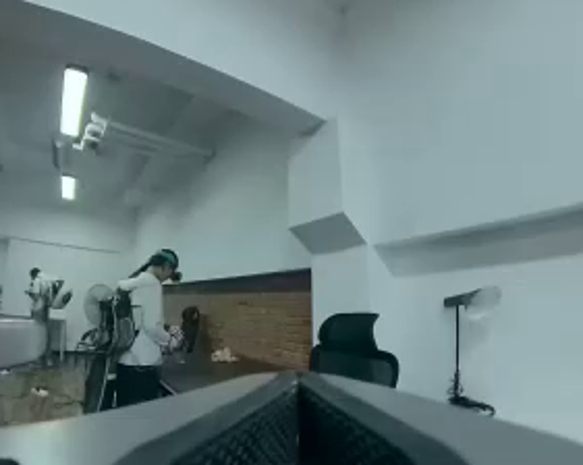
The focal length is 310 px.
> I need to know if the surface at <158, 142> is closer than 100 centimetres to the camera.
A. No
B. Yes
A.
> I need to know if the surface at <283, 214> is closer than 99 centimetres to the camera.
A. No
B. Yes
A.
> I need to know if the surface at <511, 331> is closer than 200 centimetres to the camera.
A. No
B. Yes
B.
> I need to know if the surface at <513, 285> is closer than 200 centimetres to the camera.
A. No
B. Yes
B.
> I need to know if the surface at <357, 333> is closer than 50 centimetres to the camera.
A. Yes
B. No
B.
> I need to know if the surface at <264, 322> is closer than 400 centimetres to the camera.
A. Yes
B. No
A.
